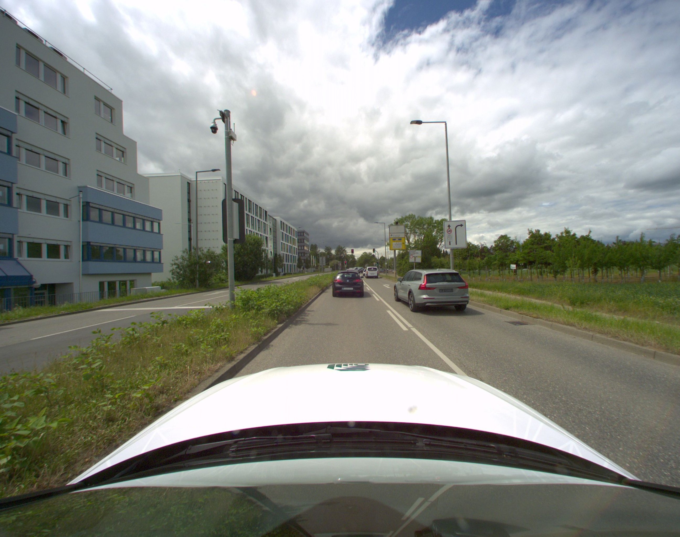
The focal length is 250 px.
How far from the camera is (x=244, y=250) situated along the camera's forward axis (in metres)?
29.8

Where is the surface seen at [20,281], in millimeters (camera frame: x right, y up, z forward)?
(-22537, -974, 17694)

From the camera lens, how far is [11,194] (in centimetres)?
1833

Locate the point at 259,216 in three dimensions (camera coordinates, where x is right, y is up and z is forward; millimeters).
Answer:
(-21650, 12567, 64342)

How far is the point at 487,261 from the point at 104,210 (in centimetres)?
4050

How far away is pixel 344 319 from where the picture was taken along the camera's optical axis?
764 centimetres

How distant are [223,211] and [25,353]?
5142 millimetres

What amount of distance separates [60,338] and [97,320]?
297 cm

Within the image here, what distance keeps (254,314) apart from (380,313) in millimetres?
4195

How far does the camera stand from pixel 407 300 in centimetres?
987

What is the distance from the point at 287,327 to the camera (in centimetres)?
667

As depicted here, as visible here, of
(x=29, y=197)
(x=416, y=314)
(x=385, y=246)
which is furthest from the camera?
(x=385, y=246)

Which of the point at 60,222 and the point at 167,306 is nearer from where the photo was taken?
the point at 167,306

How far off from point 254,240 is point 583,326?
29.3 meters

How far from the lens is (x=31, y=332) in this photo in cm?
718

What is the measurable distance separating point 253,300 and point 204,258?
18.7m

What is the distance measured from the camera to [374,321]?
7.25 metres

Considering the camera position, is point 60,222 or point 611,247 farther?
point 611,247

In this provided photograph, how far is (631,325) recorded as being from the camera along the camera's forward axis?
5.06m

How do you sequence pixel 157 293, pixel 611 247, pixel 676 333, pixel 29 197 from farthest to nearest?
pixel 611 247 → pixel 29 197 → pixel 157 293 → pixel 676 333

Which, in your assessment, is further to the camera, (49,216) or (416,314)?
(49,216)

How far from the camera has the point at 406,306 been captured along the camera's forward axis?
33.3 feet

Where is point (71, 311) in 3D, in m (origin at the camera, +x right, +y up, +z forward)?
(-11.36, -1.84, 10.57)
